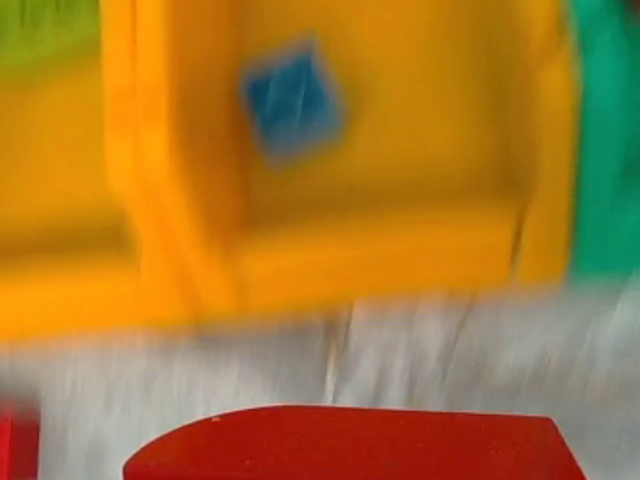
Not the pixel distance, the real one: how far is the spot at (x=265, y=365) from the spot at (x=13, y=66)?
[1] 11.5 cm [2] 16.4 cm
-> 2
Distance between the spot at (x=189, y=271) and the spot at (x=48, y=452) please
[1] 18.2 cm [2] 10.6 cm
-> 2
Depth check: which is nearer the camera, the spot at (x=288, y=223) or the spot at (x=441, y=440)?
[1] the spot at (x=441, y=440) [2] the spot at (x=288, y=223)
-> 1
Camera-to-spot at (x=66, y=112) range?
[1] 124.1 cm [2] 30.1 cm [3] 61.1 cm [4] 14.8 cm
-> 2
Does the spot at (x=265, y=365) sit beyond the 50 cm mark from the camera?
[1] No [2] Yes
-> 1
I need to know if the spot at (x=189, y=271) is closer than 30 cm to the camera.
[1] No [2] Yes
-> 2
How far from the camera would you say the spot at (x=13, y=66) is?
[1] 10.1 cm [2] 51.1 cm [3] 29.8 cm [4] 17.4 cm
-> 3
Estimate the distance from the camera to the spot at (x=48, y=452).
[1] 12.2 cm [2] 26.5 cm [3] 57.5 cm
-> 2
